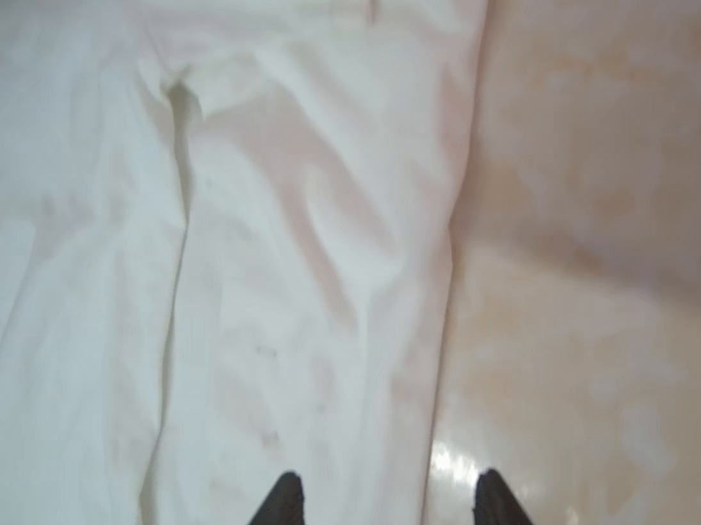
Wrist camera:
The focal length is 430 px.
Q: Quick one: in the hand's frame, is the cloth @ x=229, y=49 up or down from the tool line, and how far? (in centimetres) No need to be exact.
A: 8 centimetres up
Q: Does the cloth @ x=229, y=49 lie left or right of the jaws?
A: left
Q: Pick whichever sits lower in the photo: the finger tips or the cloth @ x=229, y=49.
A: the finger tips
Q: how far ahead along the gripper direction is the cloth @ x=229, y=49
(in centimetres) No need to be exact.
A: about 13 centimetres
